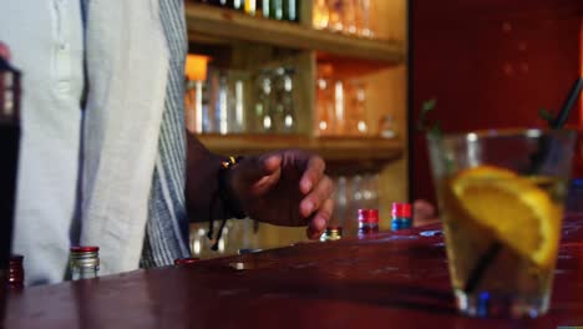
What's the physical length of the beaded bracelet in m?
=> 0.09 m
